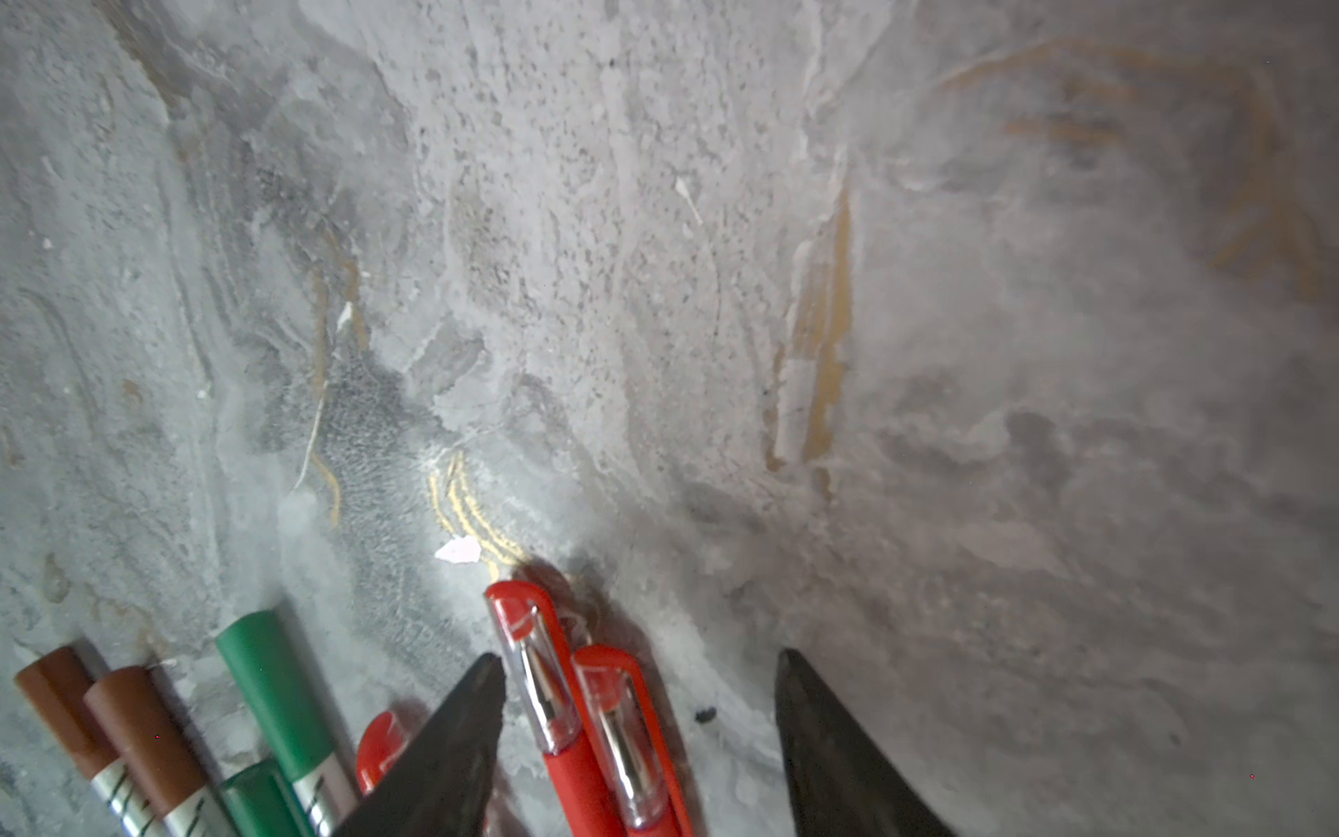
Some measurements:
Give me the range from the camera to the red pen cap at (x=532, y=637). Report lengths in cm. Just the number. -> 10.4
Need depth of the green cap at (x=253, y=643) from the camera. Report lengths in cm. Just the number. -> 12.4
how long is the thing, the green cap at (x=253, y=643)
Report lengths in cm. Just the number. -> 4.2
